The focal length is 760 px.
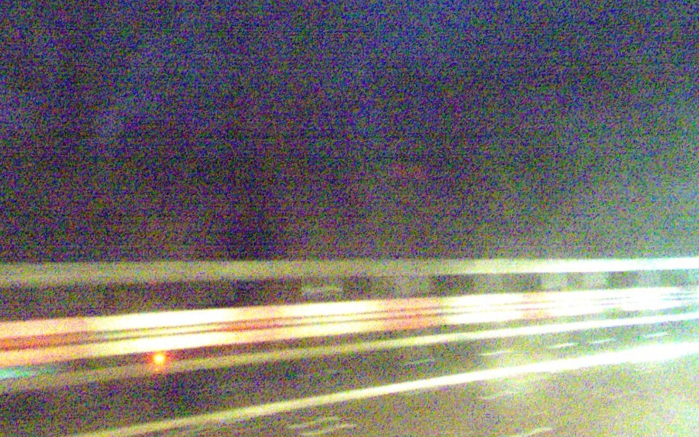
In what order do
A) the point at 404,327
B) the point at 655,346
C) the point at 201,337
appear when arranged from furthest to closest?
the point at 655,346
the point at 404,327
the point at 201,337

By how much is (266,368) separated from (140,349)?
80.2 ft

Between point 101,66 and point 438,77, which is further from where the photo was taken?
point 438,77

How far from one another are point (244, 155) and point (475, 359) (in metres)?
23.4

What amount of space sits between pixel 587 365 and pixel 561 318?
4.60 feet

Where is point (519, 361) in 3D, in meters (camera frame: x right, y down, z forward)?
(1.95, 1.59, 8.88)

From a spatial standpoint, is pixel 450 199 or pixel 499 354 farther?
pixel 450 199

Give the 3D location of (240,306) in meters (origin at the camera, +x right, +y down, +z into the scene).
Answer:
(-0.97, 0.75, 6.64)

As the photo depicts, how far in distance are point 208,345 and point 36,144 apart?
1302cm

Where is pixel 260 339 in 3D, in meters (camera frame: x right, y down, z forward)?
(-0.81, 1.05, 6.79)

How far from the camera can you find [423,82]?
30.5 m

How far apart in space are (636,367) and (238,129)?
26785 millimetres

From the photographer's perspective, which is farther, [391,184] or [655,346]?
[391,184]

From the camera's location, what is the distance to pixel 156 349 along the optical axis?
605 cm

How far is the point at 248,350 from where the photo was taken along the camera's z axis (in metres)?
6.76

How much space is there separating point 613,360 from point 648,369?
2.26ft

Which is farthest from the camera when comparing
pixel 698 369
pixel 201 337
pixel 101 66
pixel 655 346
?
pixel 101 66

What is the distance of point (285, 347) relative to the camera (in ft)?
22.6

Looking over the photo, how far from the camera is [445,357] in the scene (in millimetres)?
8690

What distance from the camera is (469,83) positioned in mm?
26040

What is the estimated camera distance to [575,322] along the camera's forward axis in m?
10.4

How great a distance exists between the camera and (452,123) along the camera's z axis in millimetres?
30675

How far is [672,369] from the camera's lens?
8.85 meters
